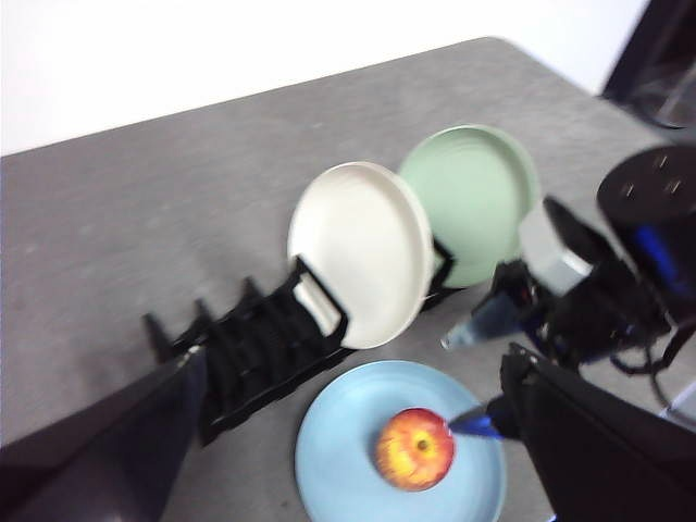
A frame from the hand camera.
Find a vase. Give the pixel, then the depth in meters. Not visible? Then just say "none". none
Would you say the spot at x=109, y=156 or the spot at x=462, y=327 is farther from the camera? The spot at x=109, y=156.
Can you see a cream plate? True or false? True.
Does the apple seen at x=413, y=448 appear closer to the camera than the spot at x=499, y=202 in this picture? True or false? Not visible? Then just say "none". True.
